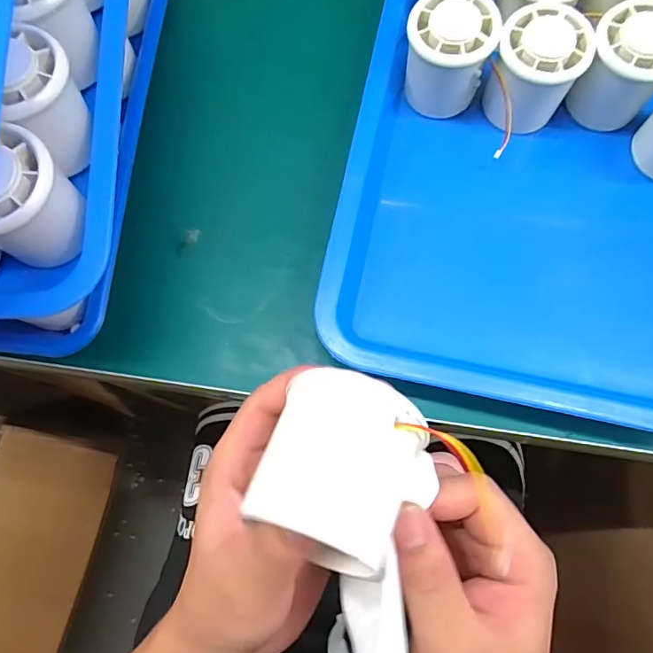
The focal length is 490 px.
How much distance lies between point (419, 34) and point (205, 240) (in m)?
0.192

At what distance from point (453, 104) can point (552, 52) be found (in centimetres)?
6.5

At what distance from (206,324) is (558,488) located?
68.2cm

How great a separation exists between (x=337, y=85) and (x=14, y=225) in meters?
0.260

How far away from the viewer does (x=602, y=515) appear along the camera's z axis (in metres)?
0.700

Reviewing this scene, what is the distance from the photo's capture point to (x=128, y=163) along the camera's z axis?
1.110 feet

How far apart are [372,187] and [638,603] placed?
0.602m

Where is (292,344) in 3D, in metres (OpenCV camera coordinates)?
(-0.023, 0.012, 0.333)

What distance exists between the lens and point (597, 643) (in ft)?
2.018

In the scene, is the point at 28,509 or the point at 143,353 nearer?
the point at 143,353

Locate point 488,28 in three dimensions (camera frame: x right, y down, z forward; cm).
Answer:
(10.0, -18.4, 32.0)

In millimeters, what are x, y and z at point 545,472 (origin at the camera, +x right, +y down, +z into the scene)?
(358, 241, 803)

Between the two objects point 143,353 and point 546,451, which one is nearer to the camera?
point 143,353

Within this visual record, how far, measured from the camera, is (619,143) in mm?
364

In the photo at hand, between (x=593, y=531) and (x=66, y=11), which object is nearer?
(x=66, y=11)

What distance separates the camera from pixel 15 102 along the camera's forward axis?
0.245 metres

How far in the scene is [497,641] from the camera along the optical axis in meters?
0.182

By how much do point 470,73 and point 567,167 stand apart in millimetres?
110

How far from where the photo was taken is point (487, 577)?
196 millimetres

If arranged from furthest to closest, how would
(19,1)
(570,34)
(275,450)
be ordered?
1. (570,34)
2. (19,1)
3. (275,450)

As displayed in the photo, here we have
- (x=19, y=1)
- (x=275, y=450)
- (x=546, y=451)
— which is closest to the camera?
(x=275, y=450)

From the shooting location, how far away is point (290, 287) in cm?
34.9

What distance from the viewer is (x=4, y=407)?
30.39 inches
